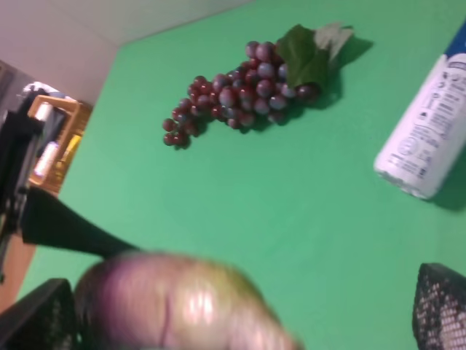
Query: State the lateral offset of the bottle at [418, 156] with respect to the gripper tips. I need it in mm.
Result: 129mm right
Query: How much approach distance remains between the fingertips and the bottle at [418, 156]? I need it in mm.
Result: About 199mm
